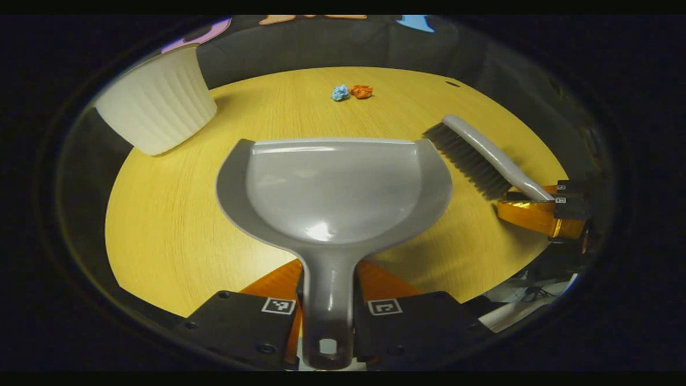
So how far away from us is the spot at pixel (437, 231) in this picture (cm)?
16.5 cm
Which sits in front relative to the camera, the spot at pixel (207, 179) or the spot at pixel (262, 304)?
the spot at pixel (262, 304)
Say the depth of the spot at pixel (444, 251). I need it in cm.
15.3 cm
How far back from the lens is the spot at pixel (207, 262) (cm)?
13.2 cm
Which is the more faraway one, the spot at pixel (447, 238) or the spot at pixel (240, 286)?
the spot at pixel (447, 238)
